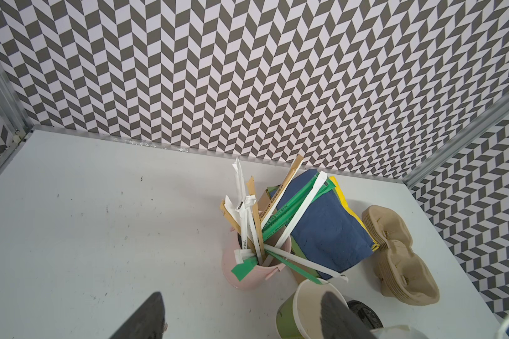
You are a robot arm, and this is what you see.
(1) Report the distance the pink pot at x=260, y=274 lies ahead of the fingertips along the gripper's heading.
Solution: 16.7cm
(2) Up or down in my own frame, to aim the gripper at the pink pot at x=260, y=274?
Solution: down
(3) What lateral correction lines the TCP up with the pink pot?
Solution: right 4.1cm
